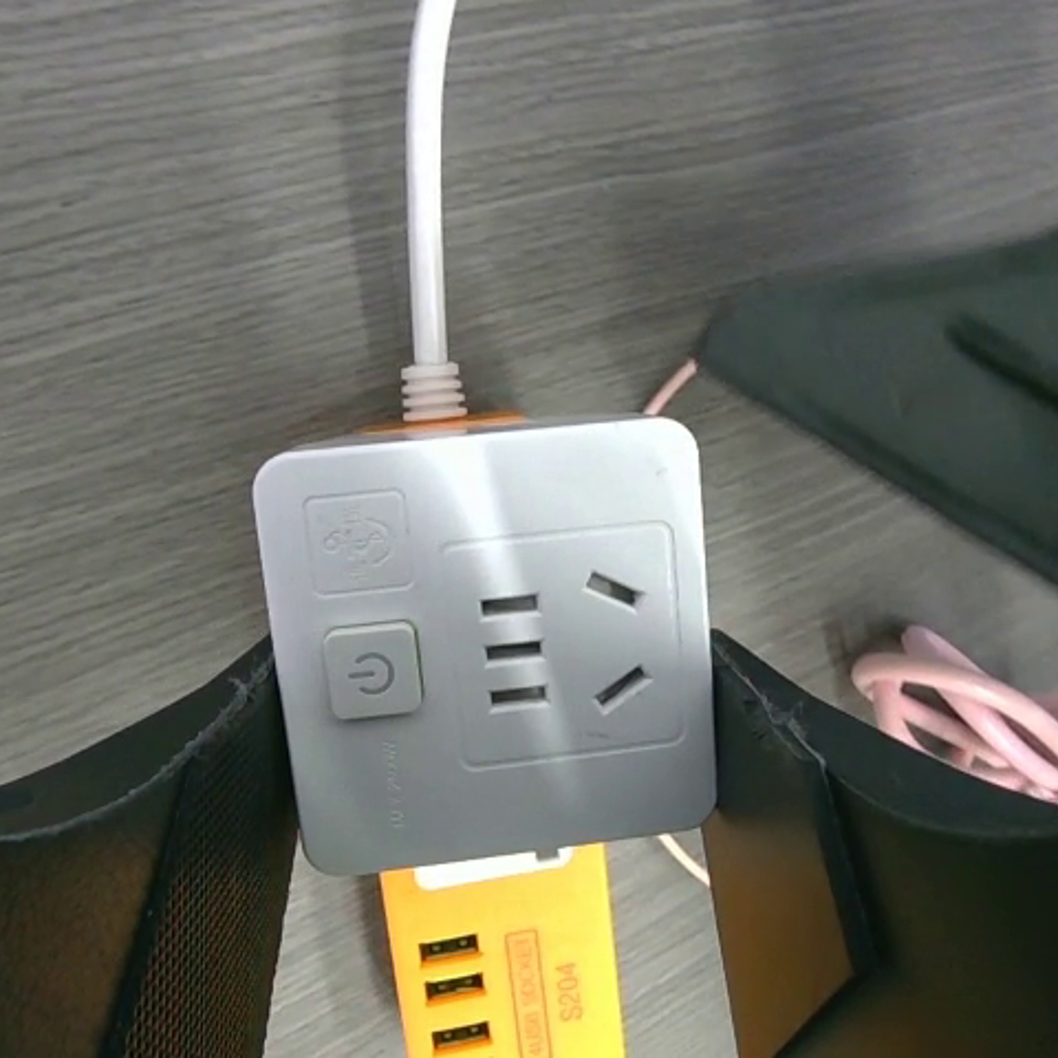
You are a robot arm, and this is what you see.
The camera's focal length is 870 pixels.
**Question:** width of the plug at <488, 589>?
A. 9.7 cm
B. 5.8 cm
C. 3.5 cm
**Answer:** B

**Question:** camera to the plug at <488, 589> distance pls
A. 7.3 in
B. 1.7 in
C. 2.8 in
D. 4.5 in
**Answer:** D

